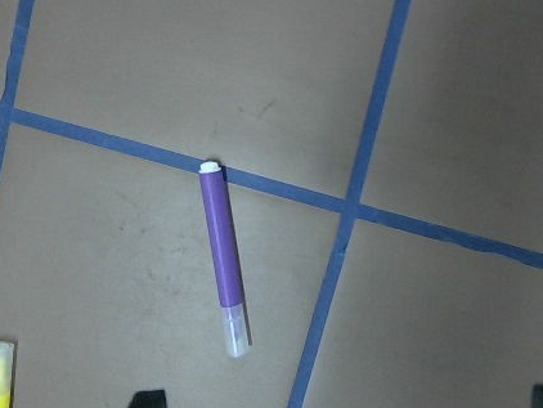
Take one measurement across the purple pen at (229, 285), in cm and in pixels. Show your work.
Real span ~ 13.6 cm
Edges: (209, 161), (241, 355)
Apparent span = sqrt((241 - 209)**2 + (355 - 161)**2) = 197 px
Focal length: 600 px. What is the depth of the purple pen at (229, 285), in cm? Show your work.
Distance = focal length * real span / apparent span = 600 * 13.6 / 197 = 41.4 cm
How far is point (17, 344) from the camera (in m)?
0.43
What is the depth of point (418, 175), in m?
0.40
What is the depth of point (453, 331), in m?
0.41
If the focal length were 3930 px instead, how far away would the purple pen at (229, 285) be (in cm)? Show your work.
Distance = focal length * real span / apparent span = 3930 * 13.6 / 197 = 271.3 cm
